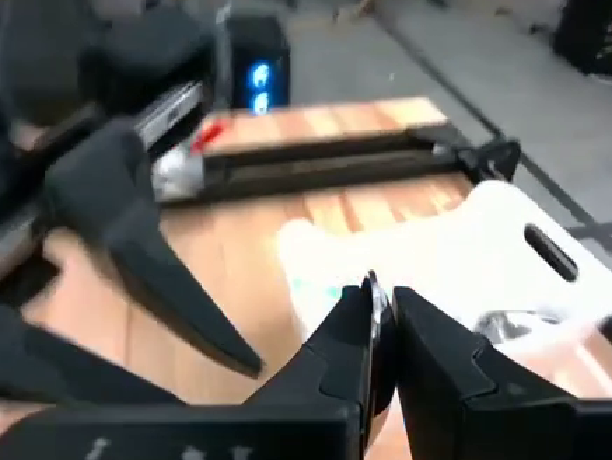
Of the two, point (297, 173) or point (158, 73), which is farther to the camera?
point (297, 173)

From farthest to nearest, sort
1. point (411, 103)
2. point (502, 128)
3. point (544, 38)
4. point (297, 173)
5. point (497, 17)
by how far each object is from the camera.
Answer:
point (497, 17) → point (544, 38) → point (502, 128) → point (411, 103) → point (297, 173)

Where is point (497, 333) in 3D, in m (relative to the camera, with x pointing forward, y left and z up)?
(0.310, -0.136, -0.073)

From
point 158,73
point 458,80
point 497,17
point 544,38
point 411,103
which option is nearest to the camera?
point 158,73

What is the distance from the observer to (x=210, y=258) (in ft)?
1.300

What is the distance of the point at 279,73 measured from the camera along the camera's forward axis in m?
1.735

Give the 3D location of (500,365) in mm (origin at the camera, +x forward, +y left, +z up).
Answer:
(66, -29, -20)

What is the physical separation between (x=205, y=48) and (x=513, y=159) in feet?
1.409

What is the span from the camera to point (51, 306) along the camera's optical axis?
36.0 cm

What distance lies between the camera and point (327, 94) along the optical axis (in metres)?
2.529

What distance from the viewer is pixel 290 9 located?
11.788ft

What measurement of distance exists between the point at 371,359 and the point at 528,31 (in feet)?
13.404

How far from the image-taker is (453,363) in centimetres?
6.7

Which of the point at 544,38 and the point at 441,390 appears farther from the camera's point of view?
the point at 544,38

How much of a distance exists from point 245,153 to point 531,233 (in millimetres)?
290

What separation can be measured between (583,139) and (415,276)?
2.325 m

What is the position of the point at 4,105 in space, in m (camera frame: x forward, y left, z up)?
(0.131, 0.081, 0.034)

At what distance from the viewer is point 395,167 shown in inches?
18.69

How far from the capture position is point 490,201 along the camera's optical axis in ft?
1.132

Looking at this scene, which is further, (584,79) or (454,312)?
(584,79)

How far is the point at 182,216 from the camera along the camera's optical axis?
1.439ft

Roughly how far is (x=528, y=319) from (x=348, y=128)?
32.4 cm

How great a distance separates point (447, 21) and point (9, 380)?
4.025 metres
